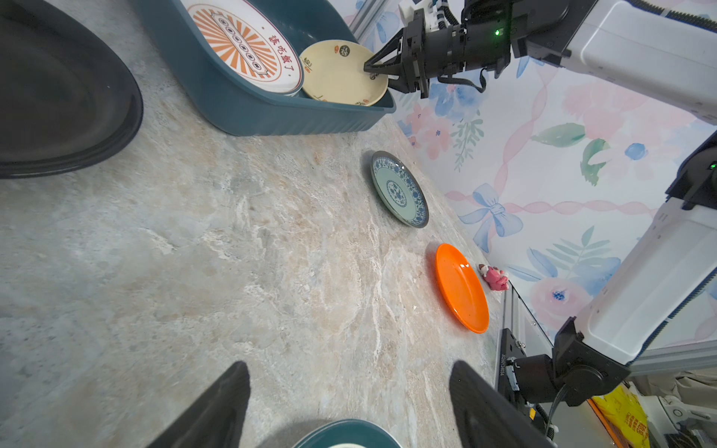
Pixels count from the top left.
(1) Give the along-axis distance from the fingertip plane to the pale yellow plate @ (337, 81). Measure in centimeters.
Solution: 41.2 centimeters.
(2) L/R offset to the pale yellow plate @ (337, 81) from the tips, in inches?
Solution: 1.0 inches left.
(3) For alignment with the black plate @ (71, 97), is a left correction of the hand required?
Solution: Yes.
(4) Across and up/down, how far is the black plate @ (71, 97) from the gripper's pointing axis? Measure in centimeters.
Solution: 20.3 centimeters left, then 8.6 centimeters up.
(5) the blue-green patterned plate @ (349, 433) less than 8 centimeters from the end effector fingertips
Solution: No.
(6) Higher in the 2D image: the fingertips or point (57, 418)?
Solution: The fingertips.
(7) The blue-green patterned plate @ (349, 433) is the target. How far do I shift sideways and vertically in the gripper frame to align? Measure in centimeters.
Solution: 0.3 centimeters left, then 12.8 centimeters down.
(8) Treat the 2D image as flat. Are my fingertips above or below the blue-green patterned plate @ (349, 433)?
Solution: Above.
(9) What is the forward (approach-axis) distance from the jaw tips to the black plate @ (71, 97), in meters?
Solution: 0.139 meters.
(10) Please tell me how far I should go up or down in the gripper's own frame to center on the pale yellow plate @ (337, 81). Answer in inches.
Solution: 4.1 inches up.
